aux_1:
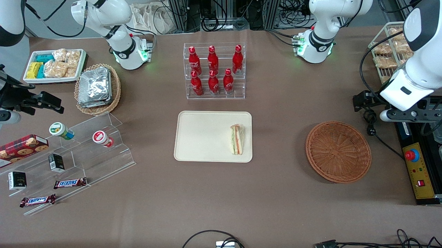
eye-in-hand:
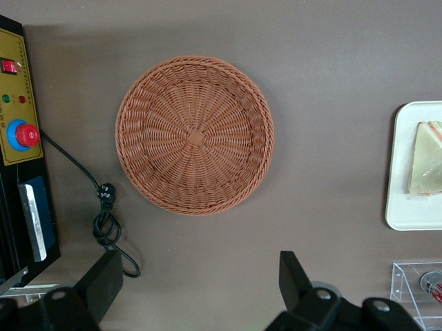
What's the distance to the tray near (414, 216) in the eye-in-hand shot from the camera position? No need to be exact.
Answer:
56 centimeters
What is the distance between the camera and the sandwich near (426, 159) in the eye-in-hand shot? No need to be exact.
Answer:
53 centimeters
